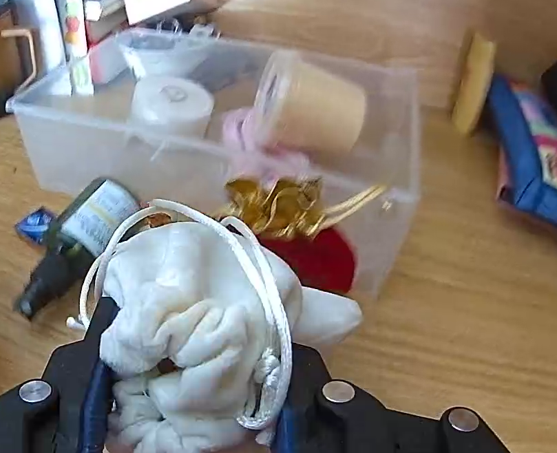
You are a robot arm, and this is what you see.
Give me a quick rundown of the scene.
A black gripper is holding a bunched-up white cloth pouch with a white cord over a wooden surface. Behind it is a translucent plastic bin with a white round item, a tan cup-like item and something pink inside. A small dark bottle lies on the left, and a blue item sits at the right edge.

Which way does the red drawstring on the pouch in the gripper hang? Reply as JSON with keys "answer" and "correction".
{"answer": null, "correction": "The drawstring on the held pouch is white, not red."}

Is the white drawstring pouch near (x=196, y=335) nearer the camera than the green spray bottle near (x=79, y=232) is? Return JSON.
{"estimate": true}

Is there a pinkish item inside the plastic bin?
Yes, there is.

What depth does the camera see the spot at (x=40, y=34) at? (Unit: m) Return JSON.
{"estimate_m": 0.342}

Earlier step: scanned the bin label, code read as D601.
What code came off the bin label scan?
The bin label scan read D601.

